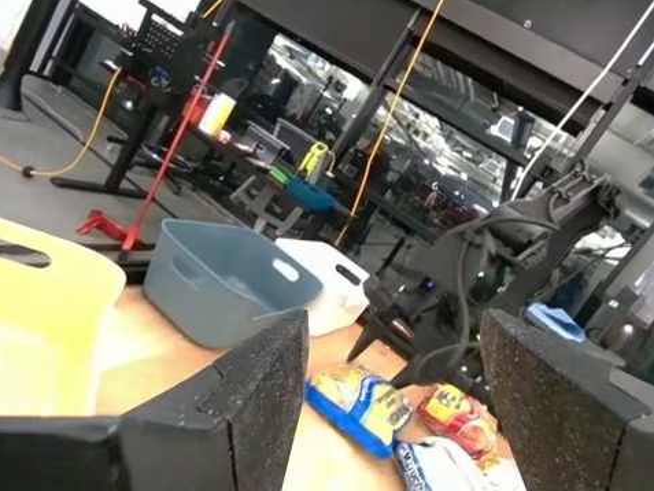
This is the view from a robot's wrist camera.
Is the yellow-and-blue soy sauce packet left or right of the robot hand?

left

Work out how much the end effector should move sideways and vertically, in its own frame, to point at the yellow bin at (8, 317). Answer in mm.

262 left and 102 down

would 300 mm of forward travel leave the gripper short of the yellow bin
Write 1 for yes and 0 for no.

0

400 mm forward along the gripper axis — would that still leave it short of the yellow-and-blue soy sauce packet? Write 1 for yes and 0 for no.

0

